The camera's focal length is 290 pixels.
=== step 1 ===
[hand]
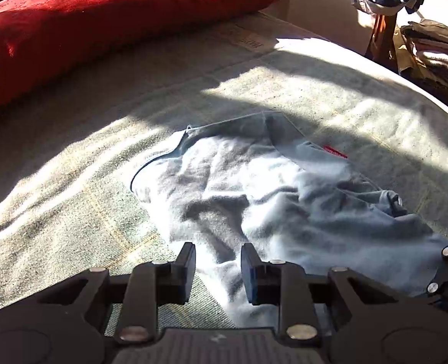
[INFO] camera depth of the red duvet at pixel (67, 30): 14.0 inches
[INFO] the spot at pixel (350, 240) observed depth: 8.6 inches
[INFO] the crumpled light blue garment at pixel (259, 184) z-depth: 10.1 inches
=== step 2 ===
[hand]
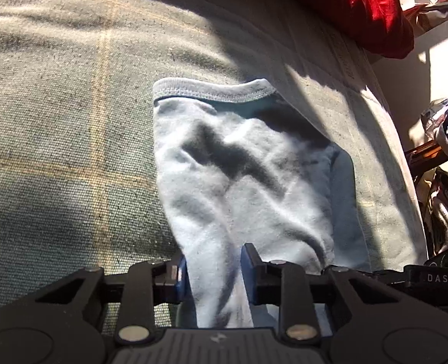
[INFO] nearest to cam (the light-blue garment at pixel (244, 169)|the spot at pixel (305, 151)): The light-blue garment at pixel (244, 169)
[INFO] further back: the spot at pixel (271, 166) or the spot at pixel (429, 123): The spot at pixel (429, 123)
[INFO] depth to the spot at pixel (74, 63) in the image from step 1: 15.4 inches
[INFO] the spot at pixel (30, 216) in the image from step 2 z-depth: 4.3 inches
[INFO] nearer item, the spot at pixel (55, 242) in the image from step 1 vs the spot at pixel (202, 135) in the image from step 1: The spot at pixel (55, 242) in the image from step 1
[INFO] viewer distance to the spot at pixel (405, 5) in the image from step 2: 51.7 inches
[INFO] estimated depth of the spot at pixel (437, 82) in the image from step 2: 44.8 inches
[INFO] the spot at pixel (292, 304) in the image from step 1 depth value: 2.9 inches
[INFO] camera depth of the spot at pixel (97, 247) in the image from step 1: 8.9 inches
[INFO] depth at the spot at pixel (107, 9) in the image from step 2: 6.9 inches
